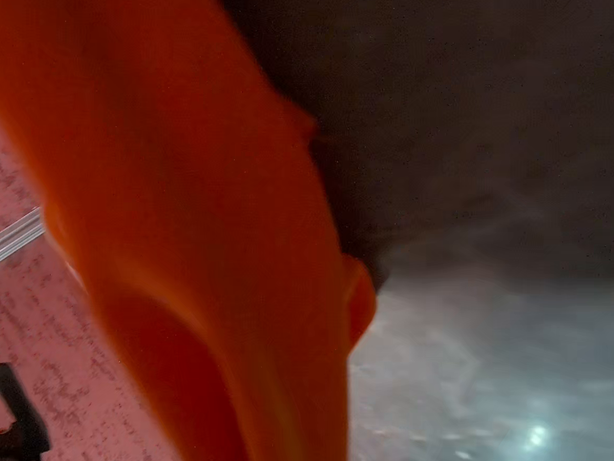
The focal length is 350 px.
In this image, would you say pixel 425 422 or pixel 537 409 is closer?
pixel 537 409

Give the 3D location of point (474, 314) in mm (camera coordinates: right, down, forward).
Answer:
(33, 16, 75)

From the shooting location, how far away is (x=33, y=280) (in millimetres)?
680

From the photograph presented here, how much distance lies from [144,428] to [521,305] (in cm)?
78.7

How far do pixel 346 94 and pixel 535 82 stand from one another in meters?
0.030

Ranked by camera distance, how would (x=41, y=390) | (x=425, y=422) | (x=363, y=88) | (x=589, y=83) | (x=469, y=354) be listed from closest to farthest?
1. (x=589, y=83)
2. (x=363, y=88)
3. (x=469, y=354)
4. (x=425, y=422)
5. (x=41, y=390)

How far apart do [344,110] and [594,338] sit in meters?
0.052

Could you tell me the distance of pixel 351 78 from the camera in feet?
0.203

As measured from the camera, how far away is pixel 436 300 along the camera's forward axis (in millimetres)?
81

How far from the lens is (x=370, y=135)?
6.7 centimetres

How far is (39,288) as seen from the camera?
2.231 feet

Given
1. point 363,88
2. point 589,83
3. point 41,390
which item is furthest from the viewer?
point 41,390

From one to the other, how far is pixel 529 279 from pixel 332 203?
0.043 m

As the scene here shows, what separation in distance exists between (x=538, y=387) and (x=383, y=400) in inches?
3.19

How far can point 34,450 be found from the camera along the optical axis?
0.663 feet

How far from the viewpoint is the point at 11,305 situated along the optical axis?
65.6 cm

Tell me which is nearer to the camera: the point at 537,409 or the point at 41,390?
the point at 537,409

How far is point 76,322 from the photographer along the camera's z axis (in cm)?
68.3

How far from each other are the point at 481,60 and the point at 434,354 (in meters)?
0.071

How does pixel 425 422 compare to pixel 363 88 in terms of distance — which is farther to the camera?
pixel 425 422

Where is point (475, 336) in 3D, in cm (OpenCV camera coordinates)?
(3.5, 2.1, 7.9)

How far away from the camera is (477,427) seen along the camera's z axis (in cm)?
10.2

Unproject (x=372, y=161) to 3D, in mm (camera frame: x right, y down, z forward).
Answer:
(12, -13, 71)
